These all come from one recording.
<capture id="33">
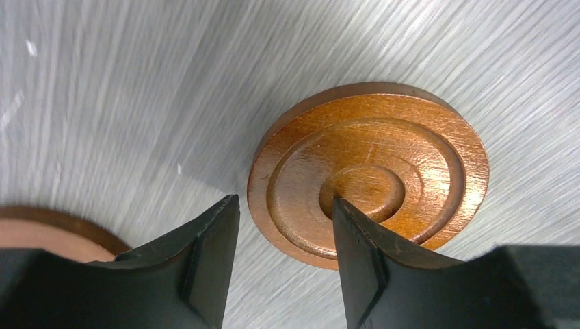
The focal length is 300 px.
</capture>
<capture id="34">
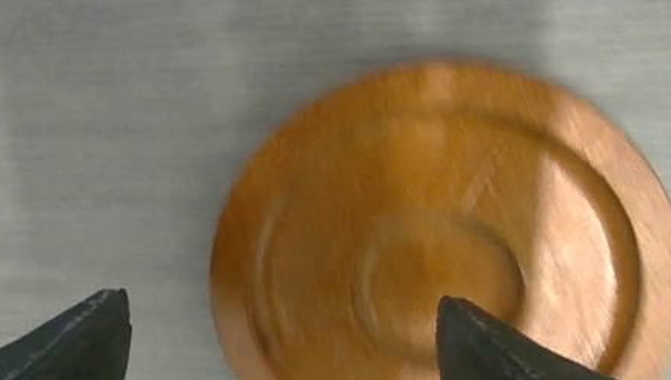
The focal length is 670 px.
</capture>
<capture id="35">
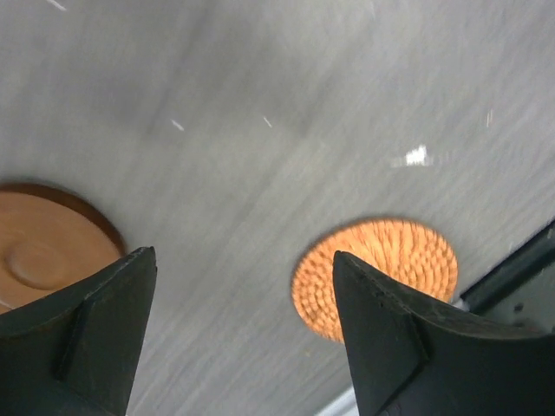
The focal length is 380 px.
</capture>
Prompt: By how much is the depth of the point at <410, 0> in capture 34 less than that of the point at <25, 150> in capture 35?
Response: 37 mm

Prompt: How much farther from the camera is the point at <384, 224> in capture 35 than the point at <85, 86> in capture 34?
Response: 61 mm

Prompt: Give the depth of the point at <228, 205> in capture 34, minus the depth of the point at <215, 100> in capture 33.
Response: 40 mm

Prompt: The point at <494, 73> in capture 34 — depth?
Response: 147 mm

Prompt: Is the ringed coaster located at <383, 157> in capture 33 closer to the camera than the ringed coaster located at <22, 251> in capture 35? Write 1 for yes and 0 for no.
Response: 1

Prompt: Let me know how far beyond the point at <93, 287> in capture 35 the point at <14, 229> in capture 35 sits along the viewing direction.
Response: 109 mm

